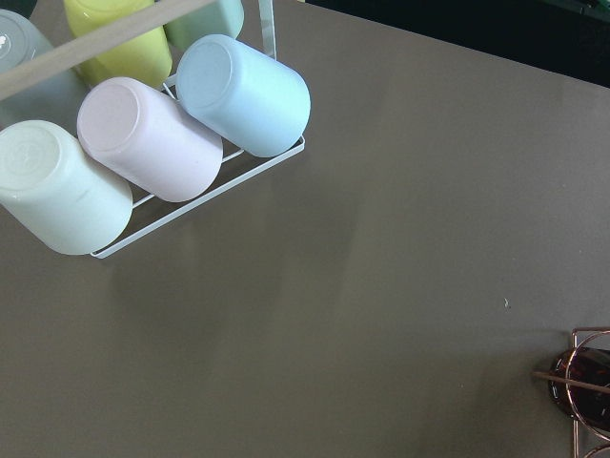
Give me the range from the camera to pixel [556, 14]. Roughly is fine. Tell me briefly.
454 mm or so.
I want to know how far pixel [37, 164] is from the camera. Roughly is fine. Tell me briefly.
Around 265 mm.
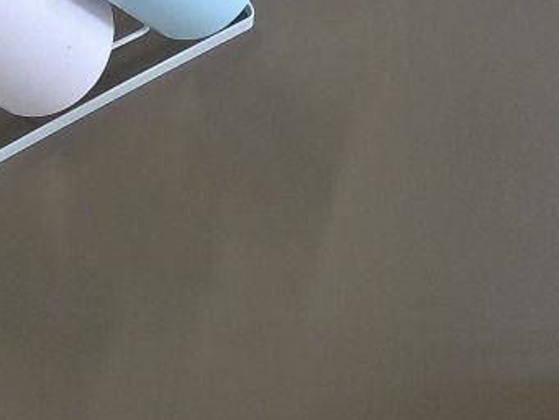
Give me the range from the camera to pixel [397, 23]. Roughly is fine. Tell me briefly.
451 mm or so.
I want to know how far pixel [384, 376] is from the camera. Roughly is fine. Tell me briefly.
Around 415 mm.
